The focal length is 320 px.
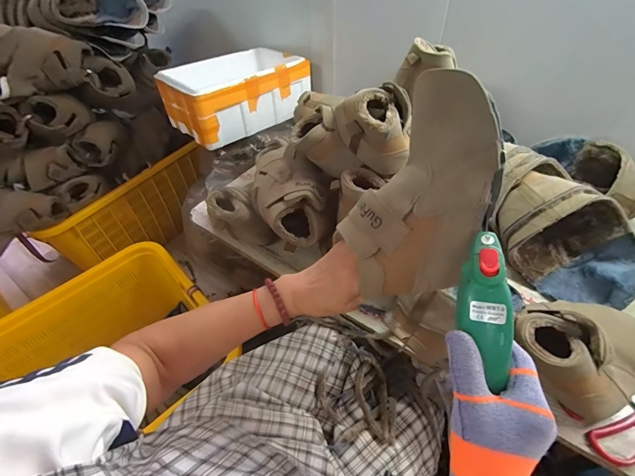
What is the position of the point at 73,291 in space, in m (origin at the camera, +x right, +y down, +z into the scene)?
(-0.676, 0.148, 0.878)

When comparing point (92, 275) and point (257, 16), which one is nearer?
point (92, 275)

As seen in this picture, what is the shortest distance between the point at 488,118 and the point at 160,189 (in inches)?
54.48

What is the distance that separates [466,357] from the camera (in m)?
0.244

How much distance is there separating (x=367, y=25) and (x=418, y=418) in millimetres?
948

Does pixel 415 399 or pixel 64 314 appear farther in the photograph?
pixel 64 314

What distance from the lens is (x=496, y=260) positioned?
0.830 feet

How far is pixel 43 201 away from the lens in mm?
974

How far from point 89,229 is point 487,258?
1.337 meters

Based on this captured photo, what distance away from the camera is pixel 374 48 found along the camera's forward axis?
34.91 inches

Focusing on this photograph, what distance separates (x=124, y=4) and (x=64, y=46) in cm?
22.2

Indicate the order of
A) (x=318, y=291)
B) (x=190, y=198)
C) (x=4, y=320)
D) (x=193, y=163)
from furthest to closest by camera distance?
(x=193, y=163)
(x=190, y=198)
(x=4, y=320)
(x=318, y=291)

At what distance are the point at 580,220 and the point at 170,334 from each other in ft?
2.440

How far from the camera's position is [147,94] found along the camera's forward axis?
1216 millimetres

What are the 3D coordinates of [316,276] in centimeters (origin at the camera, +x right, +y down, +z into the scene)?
(-0.1, 4.7, 38.1)

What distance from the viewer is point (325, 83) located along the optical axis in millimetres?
1052

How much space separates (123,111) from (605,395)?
154.6 centimetres

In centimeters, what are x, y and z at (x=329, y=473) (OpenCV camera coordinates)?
(1.6, 31.8, 42.8)

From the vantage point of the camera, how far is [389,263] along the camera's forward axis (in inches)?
12.74

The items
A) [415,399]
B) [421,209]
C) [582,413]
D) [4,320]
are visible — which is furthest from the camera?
[4,320]

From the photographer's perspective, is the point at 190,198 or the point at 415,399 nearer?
the point at 415,399

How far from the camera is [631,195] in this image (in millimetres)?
685

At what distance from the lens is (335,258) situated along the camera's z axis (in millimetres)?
380
